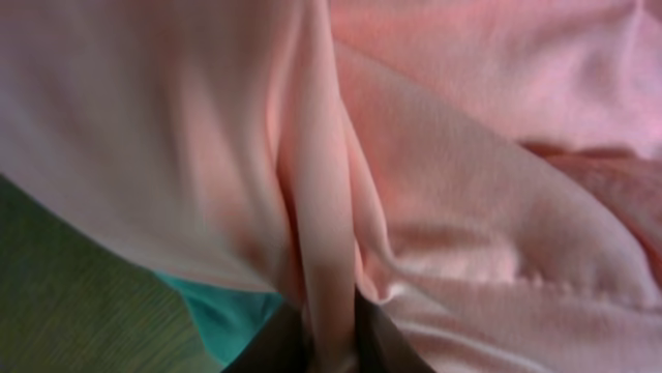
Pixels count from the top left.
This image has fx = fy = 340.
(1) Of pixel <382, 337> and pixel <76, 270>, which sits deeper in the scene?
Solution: pixel <76, 270>
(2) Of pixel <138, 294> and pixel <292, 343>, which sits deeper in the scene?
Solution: pixel <138, 294>
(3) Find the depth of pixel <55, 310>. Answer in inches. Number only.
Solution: 6.3
